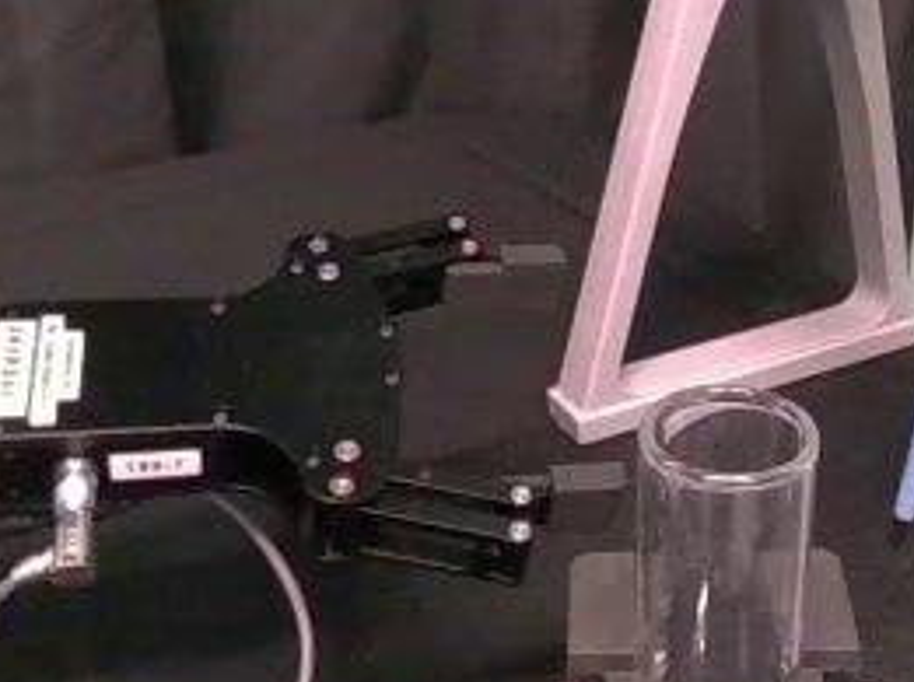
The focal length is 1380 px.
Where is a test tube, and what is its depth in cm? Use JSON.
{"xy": [723, 512], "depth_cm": 13.5}
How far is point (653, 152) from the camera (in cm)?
49.1
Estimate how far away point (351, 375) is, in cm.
34.6
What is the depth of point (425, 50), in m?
0.83
